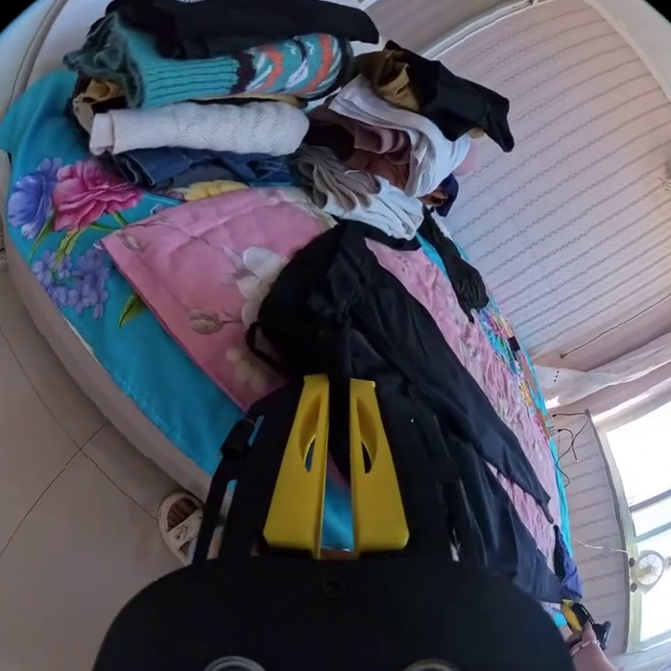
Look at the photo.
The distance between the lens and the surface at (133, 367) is 25 cm.
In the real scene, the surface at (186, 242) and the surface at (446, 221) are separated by 239 cm, point to point.
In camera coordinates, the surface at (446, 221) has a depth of 219 cm.
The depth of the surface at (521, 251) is 208 cm.
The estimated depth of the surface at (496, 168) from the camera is 184 cm.
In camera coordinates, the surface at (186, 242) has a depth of 29 cm.
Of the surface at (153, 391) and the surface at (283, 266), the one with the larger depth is the surface at (283, 266).
